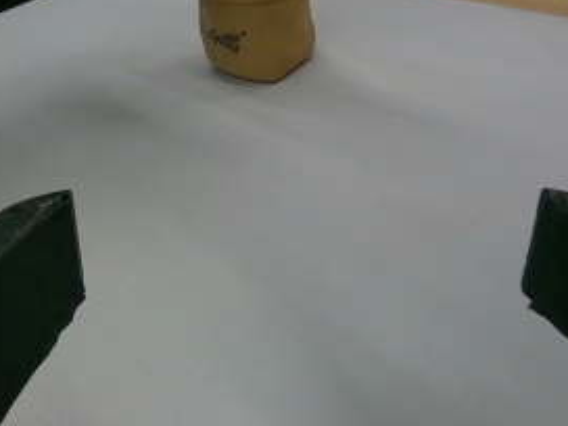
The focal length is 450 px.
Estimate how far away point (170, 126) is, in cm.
30.1
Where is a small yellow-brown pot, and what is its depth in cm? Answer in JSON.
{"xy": [255, 21], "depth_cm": 29.3}
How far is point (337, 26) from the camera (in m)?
0.377
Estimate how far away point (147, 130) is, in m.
0.302
